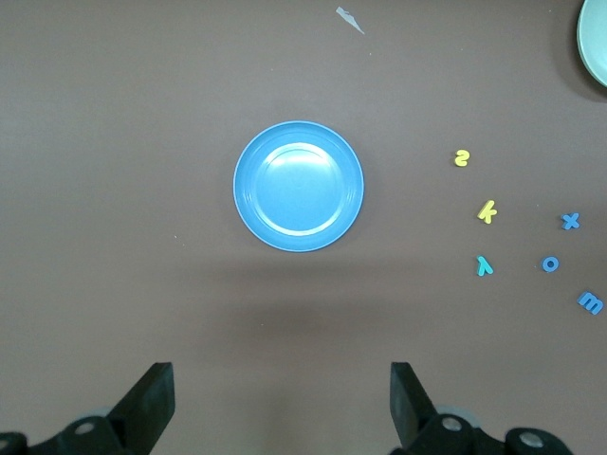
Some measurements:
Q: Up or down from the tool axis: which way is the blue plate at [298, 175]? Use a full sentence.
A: To aim directly at the blue plate at [298, 175], the end effector must shift, in its own frame, up.
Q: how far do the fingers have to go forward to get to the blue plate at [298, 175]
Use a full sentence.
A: In the gripper's forward direction, the gap from the tips to the blue plate at [298, 175] measures 42 cm.
